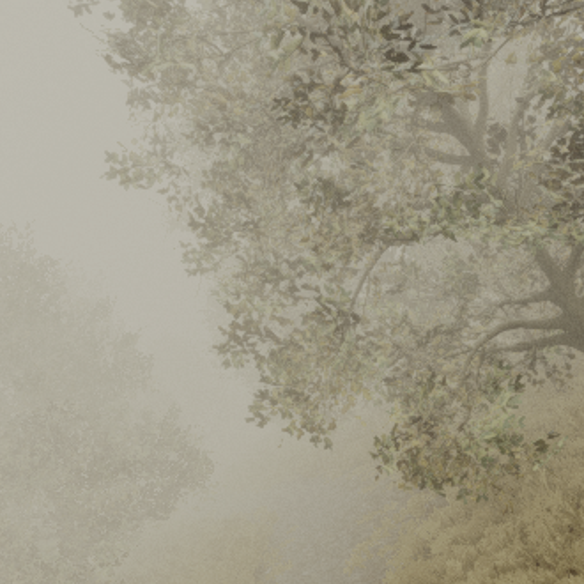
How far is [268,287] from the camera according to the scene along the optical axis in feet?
75.3

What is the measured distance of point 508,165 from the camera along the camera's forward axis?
360 inches

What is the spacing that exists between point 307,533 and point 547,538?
8.39m

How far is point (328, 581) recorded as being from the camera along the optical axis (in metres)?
10.6

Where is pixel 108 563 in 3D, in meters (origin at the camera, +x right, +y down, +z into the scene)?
(-4.77, 7.14, 14.18)

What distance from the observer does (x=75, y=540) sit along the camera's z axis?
625 inches

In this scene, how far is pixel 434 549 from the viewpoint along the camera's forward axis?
8.60 meters

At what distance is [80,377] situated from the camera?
2104 cm

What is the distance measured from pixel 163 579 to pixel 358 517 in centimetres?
627

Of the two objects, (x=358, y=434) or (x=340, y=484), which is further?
(x=358, y=434)

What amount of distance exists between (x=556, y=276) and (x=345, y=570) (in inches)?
260

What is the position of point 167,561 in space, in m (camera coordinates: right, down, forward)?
(-3.70, 8.07, 16.14)

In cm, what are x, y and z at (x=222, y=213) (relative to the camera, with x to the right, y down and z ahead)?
(-106, -114, 871)

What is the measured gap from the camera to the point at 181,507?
32.9m

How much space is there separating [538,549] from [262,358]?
481cm

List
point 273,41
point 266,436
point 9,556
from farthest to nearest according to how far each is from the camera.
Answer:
1. point 266,436
2. point 9,556
3. point 273,41

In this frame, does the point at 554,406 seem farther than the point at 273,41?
Yes

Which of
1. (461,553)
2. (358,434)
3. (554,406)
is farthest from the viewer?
(358,434)

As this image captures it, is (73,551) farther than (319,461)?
No

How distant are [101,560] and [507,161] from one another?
14551mm

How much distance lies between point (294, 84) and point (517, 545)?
6.45 m

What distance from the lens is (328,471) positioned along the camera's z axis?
19.5 meters
